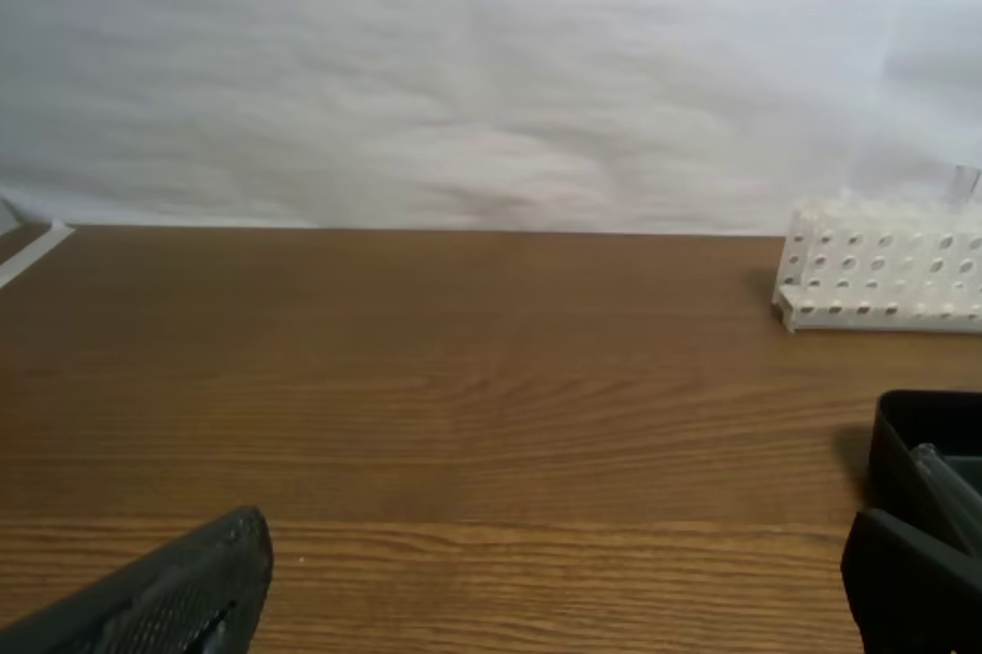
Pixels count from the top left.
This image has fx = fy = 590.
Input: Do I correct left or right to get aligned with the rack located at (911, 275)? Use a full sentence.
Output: Relative to the end effector, the rack located at (911, 275) falls on the right.
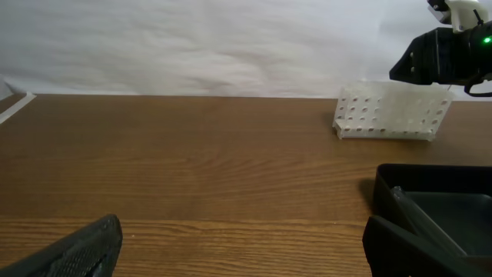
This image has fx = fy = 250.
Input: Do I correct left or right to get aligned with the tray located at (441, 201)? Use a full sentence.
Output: Relative to the end effector, the tray located at (441, 201) falls on the right.
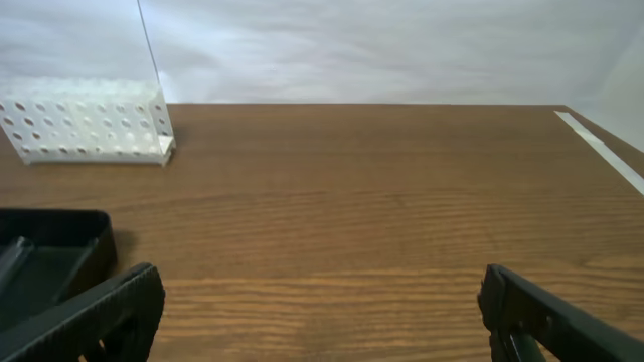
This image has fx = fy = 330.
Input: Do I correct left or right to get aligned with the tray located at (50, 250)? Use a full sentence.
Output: Relative to the end effector, the tray located at (50, 250) falls on the left.
